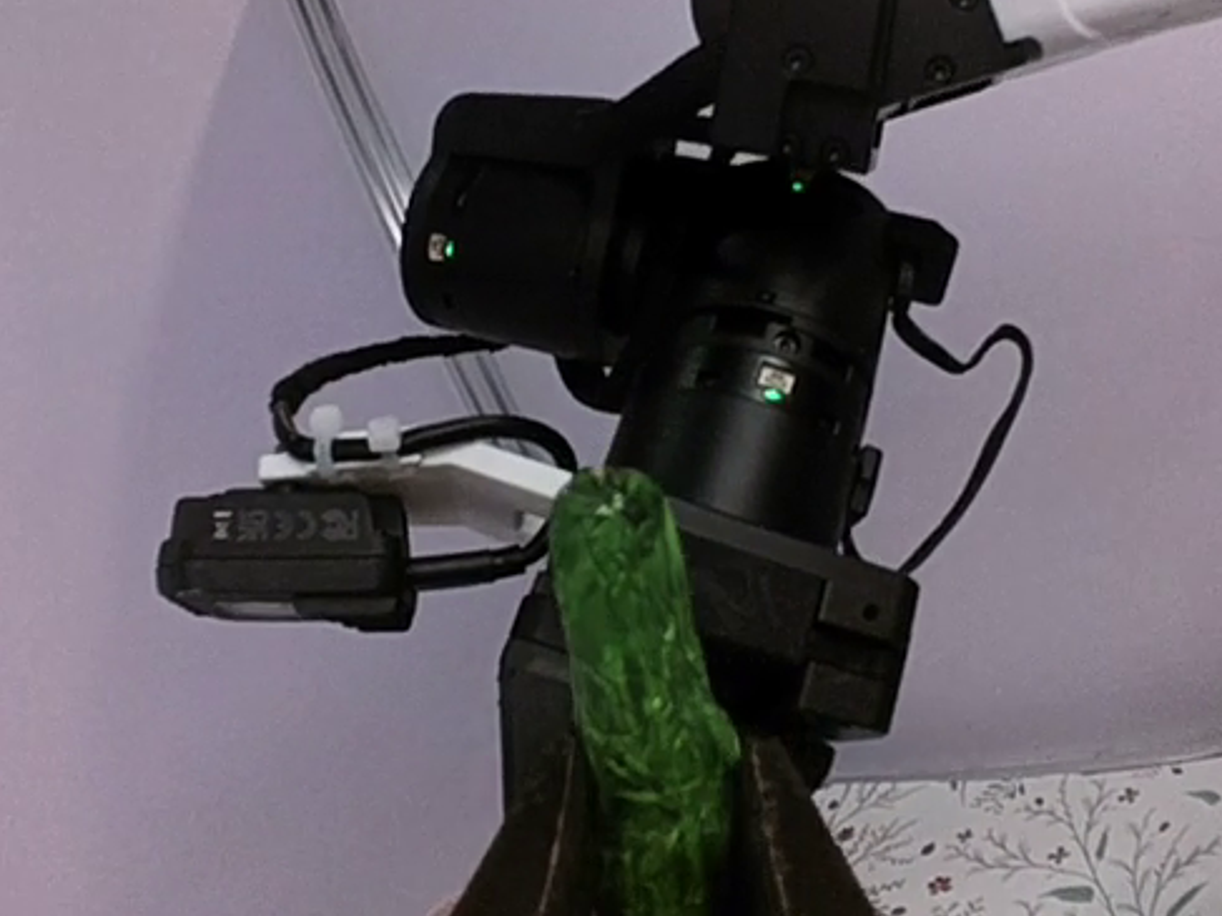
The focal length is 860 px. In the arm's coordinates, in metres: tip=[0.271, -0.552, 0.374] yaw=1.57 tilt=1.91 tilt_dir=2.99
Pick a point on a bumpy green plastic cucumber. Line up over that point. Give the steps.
Bumpy green plastic cucumber: pixel (641, 693)
Where the gripper would land: (664, 775)
Error right in the image ≈ 0.003 m
Error up in the image ≈ -0.006 m (measured parallel to the ground, though from here the point appears above the landing spot)
Image right, in the arm's axes = (cos(yaw), sin(yaw)) = (cos(1.57), sin(1.57)) = (0.001, 1.000)
Image up, in the arm's axes = (-sin(yaw), cos(yaw)) = (-1.000, 0.001)
Move = error right × image right + error up × image up = 0.003 × (0.001, 1.000) + (-0.006) × (-1.000, 0.001) = (0.006, 0.003) m
Goal = tip + move = (0.271, -0.552) + (0.006, 0.003) = (0.277, -0.549) m
Length of the move = √(0.006² + 0.003²) = 0.007 m
Lined up to begin with (within 0.02 m)? 0.007 < 0.02, so yes
